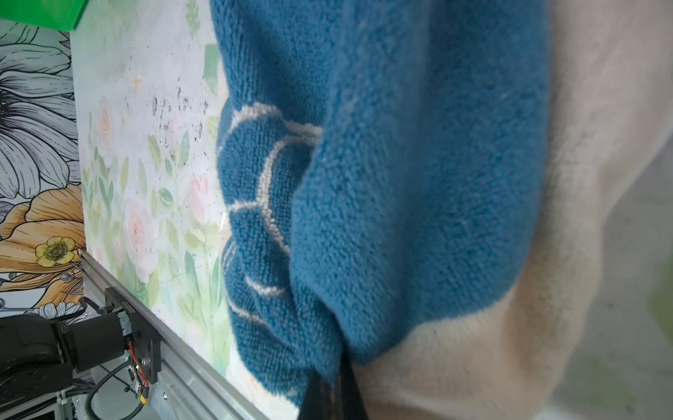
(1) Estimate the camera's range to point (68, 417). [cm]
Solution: about 79.0cm
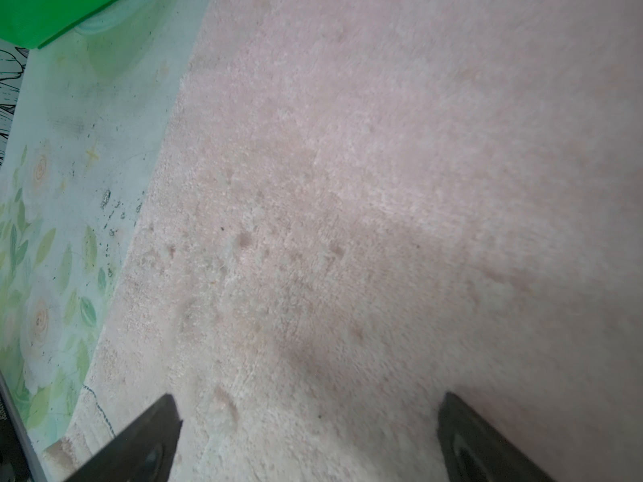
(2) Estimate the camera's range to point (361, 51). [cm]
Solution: about 13.4cm
